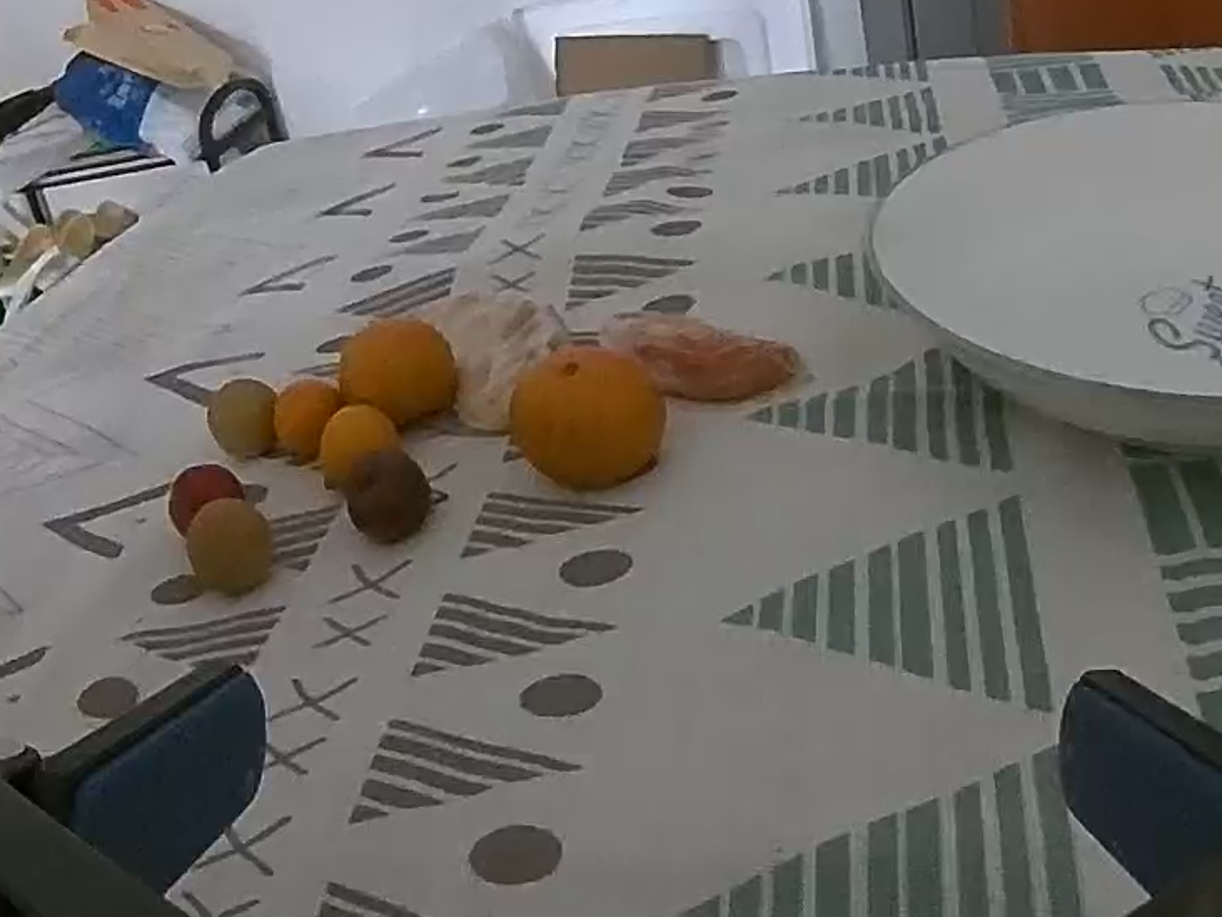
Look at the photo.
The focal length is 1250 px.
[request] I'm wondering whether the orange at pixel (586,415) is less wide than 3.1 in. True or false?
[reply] true
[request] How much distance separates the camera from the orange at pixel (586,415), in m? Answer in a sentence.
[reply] In this image, the depth of the orange at pixel (586,415) is roughly 0.347 m.
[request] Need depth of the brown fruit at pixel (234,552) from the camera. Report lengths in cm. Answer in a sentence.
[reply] The range from the camera to the brown fruit at pixel (234,552) is 34.1 cm.
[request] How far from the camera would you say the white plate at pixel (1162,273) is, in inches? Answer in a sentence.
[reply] The white plate at pixel (1162,273) lies at roughly 15.6 in from the camera.
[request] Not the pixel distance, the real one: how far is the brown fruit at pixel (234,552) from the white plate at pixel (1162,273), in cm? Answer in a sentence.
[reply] The distance of the brown fruit at pixel (234,552) from the white plate at pixel (1162,273) is about 30.9 cm.
